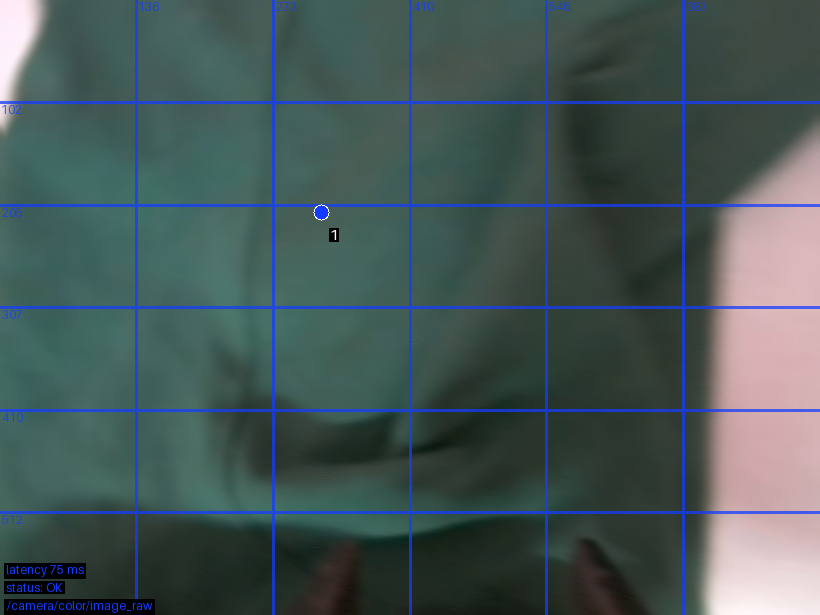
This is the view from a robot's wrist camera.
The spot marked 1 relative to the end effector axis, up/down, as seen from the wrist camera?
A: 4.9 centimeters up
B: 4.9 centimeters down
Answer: A
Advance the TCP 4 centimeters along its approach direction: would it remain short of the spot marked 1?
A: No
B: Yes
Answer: B
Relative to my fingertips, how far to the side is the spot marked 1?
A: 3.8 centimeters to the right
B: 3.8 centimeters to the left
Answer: B
